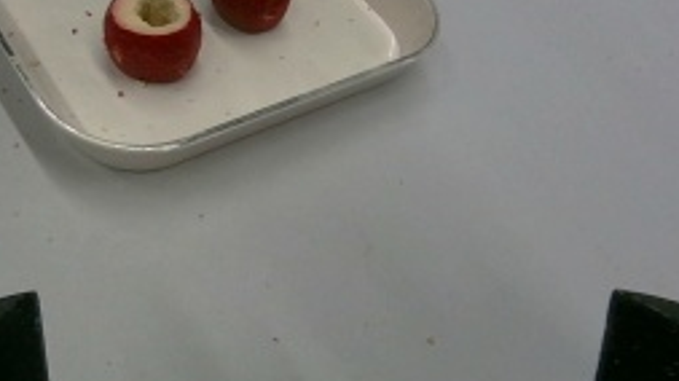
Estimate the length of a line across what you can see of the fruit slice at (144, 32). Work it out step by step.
Actual size ≈ 2.8 cm
Edge pixels: (106, 32), (199, 32)
Apparent size = 199 − 106 = 93 px
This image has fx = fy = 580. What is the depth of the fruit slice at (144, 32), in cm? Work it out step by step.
Distance = focal length × actual size / apparent size = 580 × 2.8 / 93 = 17.5 cm
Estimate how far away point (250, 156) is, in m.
0.19
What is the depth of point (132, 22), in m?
0.17
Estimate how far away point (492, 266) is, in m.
0.19
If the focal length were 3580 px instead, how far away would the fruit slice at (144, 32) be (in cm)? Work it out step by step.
Distance = focal length × actual size / apparent size = 3580 × 2.8 / 93 = 107.8 cm
